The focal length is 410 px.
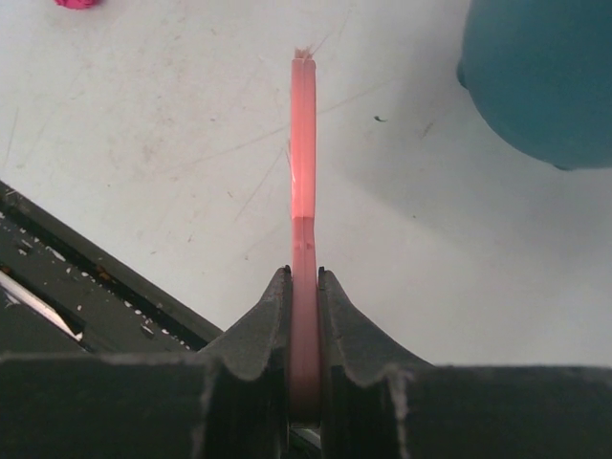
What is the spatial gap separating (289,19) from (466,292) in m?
0.312

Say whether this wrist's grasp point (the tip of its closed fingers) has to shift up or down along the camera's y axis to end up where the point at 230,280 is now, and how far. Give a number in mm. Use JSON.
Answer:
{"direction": "down", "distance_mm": 32}

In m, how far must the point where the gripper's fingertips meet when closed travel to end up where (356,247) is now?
0.244

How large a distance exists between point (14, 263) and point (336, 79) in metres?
0.372

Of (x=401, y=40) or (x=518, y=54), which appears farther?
(x=401, y=40)

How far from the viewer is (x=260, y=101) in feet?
1.321

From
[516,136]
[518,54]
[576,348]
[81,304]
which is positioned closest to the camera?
[518,54]

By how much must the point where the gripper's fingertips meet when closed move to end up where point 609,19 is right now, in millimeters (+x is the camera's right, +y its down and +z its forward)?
(141, -115, 39)

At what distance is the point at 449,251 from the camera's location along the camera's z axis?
0.380 meters

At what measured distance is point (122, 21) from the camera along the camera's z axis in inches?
16.51

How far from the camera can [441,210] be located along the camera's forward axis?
382 mm

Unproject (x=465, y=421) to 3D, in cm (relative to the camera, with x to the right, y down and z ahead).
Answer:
(1.2, 1.4, 3.0)

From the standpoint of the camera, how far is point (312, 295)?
115 mm

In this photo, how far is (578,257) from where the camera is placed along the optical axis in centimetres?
36.9

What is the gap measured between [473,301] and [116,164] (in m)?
0.371

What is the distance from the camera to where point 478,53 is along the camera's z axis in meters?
0.321

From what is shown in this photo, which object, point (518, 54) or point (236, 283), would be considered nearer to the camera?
point (518, 54)

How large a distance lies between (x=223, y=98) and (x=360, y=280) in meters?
0.222

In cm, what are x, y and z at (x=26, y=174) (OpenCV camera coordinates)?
(-28.7, -5.6, 42.3)

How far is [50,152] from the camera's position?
42.1 cm

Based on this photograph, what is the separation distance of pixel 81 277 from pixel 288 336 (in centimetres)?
39.0

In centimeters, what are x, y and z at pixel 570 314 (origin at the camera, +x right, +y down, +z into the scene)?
(23.9, 7.7, 36.8)

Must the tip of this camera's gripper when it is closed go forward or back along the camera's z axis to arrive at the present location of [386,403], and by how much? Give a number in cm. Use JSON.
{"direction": "back", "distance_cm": 11.8}

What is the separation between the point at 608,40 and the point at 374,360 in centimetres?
21.5

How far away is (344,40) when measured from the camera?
1.303ft

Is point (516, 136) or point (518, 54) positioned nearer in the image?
point (518, 54)

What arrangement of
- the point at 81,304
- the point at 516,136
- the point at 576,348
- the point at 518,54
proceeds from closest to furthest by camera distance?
the point at 518,54, the point at 516,136, the point at 576,348, the point at 81,304
